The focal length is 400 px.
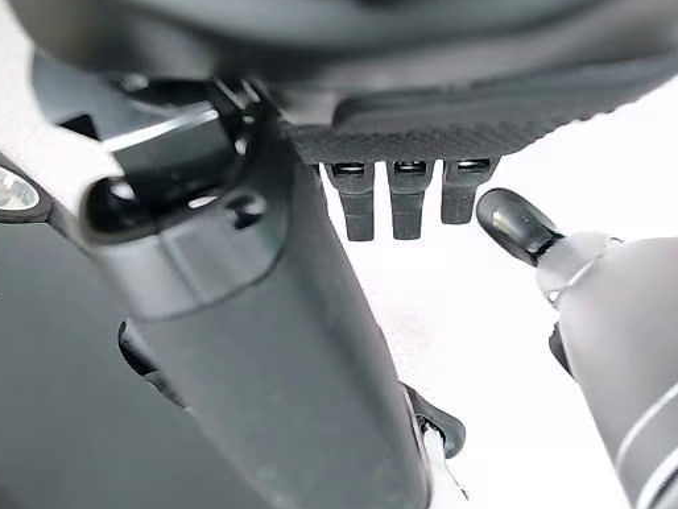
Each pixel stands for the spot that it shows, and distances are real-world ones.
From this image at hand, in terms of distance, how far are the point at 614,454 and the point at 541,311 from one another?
1.663 feet

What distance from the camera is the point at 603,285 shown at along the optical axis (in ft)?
0.47

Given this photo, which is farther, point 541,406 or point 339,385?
point 541,406

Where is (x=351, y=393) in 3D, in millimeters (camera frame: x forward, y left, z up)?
(62, -2, -22)

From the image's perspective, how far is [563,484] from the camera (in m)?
0.56

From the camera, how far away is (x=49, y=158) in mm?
704

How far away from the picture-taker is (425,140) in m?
0.08

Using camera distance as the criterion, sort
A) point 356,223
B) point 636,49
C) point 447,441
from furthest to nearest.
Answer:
point 447,441 → point 356,223 → point 636,49

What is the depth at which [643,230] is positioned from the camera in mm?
505

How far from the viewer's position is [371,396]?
0.211 feet

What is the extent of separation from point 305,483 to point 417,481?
0.03m

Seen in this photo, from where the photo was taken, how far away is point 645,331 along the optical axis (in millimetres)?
103

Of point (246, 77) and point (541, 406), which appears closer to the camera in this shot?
point (246, 77)

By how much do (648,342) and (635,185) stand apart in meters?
0.52

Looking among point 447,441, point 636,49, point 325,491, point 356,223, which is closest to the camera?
point 636,49

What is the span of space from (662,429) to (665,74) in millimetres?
69

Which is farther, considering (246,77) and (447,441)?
(447,441)

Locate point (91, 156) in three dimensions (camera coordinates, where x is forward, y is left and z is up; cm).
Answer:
(68.3, 40.2, 15.8)

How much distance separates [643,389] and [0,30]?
969mm

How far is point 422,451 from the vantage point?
82 millimetres

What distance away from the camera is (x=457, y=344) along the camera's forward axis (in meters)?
0.58

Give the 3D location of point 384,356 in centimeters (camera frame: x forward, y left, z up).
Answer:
(6.9, -0.8, -1.8)

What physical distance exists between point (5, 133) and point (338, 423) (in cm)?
90.1
